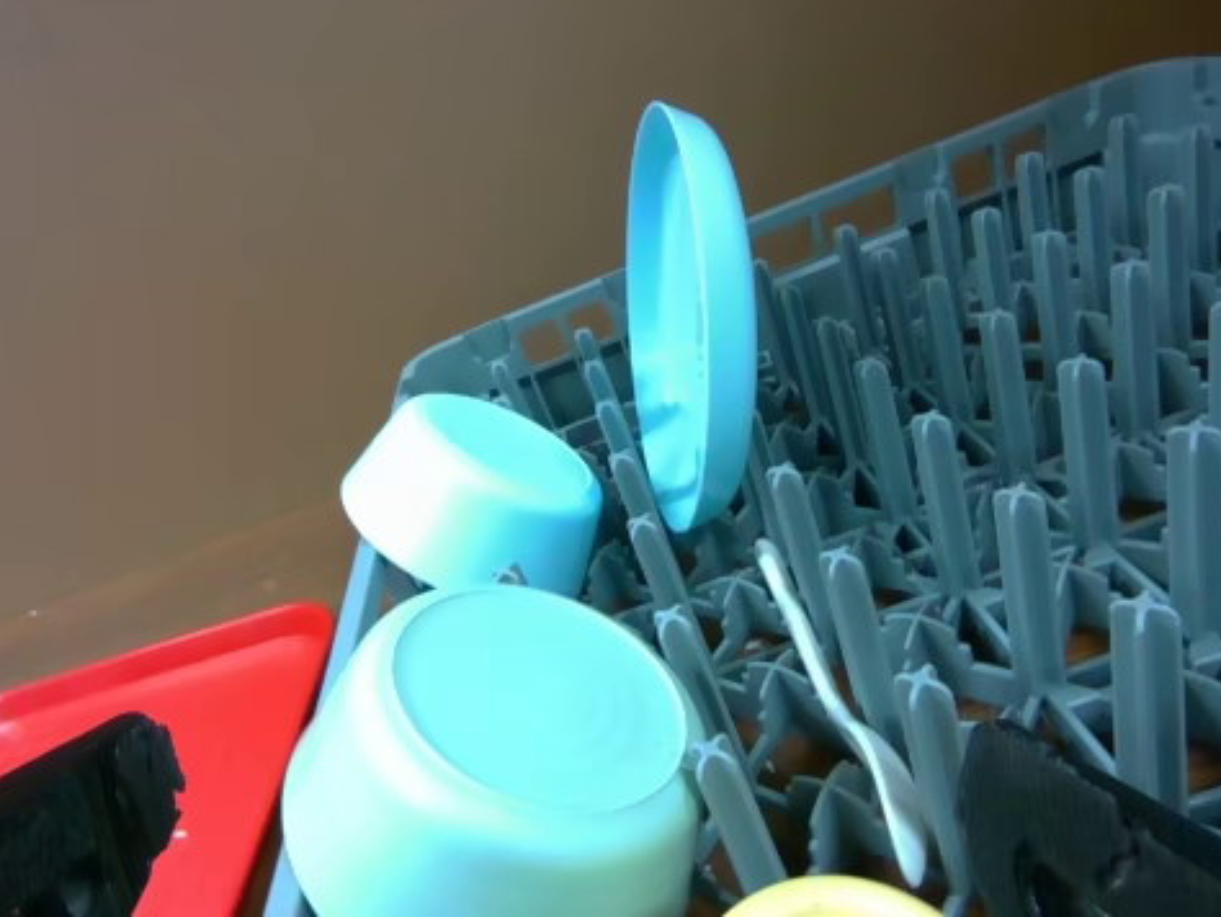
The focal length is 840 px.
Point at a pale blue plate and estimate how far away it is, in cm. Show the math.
Position in the image: (694, 207)
Edges: (677, 112), (706, 518)
Apparent size = √((706 − 677)² + (518 − 112)²) = 407 px
True size ≈ 15.5 cm
Depth = focal length × true size / apparent size = 840 × 15.5 / 407 = 32.0 cm
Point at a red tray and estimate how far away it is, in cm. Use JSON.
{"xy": [225, 683], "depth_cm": 47.6}
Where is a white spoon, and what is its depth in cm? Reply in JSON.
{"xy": [895, 786], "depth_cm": 23.2}
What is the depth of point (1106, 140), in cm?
49.9
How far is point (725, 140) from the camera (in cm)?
55.8
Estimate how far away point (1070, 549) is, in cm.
31.1
